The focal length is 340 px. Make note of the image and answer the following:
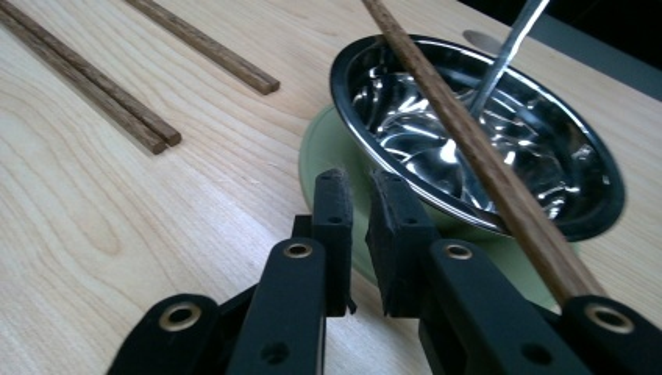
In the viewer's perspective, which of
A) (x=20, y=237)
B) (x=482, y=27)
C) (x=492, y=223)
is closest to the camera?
(x=492, y=223)

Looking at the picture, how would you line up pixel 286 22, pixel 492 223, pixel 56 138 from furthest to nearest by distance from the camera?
pixel 286 22 → pixel 56 138 → pixel 492 223

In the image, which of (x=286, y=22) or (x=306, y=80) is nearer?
(x=306, y=80)

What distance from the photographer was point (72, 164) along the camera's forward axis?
148 millimetres

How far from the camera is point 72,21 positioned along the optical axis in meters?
0.215

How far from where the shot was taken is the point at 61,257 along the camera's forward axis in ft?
0.401

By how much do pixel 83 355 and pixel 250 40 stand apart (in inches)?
8.58

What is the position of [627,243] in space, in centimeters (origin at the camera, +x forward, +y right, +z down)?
(20.1, 17.7, 3.3)

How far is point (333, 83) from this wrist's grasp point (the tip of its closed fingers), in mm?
51

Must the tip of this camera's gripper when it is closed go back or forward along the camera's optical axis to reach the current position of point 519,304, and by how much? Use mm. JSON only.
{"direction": "back", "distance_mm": 56}

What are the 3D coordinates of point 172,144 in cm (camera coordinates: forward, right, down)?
(16.6, -7.7, -2.1)

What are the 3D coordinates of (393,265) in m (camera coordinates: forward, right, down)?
(0.078, 0.014, 0.018)

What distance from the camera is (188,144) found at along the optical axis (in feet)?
0.561

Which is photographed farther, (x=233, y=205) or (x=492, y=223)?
(x=233, y=205)

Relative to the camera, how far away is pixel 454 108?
0.128 meters

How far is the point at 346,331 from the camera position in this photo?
0.426 ft

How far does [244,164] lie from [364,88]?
72 mm

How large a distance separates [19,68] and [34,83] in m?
0.016

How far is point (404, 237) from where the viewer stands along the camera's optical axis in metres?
0.075

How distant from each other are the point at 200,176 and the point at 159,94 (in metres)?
0.065

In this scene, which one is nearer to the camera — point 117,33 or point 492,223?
point 492,223

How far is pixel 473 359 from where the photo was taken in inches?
2.05

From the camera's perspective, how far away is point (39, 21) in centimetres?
20.8

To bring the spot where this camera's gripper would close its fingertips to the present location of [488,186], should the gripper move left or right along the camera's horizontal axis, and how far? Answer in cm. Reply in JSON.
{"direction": "right", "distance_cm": 3.7}

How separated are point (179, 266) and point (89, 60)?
0.147m

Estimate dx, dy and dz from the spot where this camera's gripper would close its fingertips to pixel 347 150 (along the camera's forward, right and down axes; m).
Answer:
(0.077, 0.001, -0.027)

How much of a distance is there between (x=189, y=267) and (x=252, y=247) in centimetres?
2.5
